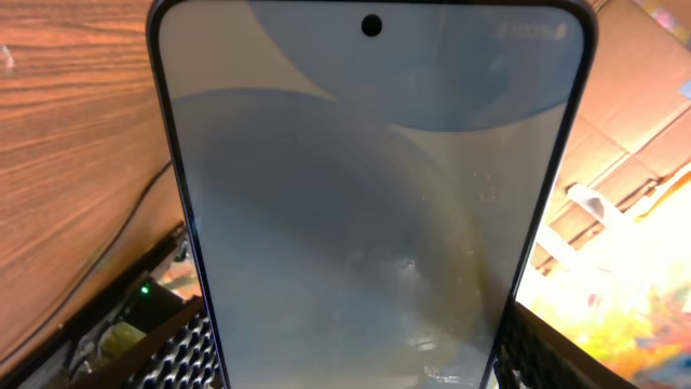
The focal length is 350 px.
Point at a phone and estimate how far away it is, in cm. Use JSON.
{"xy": [368, 117], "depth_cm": 6.4}
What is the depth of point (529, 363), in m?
0.071
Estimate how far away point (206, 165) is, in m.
0.068
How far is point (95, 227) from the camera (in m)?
0.325
